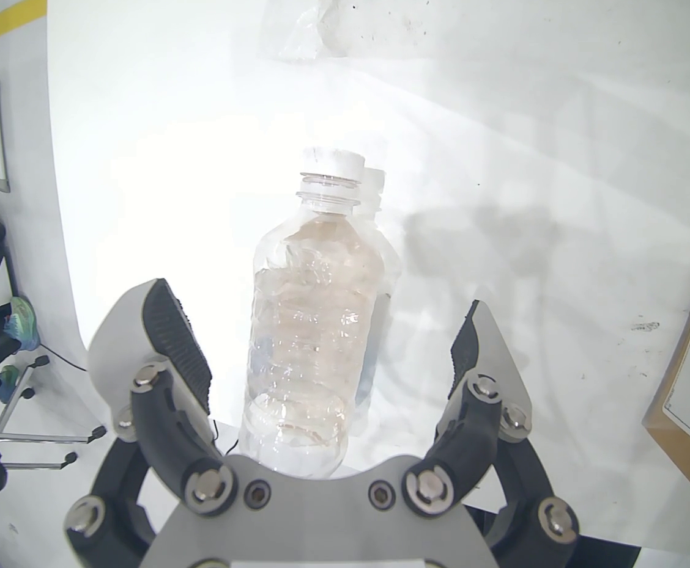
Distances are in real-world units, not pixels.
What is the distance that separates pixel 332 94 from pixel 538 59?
100 millimetres

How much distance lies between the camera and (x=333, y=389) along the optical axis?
0.149m

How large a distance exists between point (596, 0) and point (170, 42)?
234 mm

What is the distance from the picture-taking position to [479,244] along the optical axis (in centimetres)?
16.2

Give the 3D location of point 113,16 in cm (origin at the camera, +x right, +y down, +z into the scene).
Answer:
(-16.1, -18.8, 17.8)

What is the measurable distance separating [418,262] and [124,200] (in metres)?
0.226

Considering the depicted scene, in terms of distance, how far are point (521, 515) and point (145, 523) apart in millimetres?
91

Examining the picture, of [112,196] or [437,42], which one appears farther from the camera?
[112,196]

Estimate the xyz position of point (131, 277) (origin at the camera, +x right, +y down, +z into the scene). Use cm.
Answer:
(-18.2, -0.6, 23.2)

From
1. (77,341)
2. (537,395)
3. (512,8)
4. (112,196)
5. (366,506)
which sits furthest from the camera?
(77,341)

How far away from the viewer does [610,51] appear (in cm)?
12.7

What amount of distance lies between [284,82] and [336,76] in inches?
1.24

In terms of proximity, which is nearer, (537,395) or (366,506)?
(366,506)

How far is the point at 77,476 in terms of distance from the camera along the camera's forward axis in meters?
1.427

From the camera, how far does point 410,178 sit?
16.2 centimetres

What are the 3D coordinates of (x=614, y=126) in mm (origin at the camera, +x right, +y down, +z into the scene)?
(125, -73, 135)

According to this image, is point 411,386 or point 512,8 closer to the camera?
point 512,8

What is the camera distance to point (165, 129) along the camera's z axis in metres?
0.190

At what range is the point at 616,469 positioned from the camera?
0.171 meters

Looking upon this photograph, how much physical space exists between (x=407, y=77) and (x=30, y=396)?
2322 millimetres

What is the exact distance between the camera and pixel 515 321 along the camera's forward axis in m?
0.167

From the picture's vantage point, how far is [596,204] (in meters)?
0.144

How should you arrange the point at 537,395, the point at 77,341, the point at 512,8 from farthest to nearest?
1. the point at 77,341
2. the point at 537,395
3. the point at 512,8
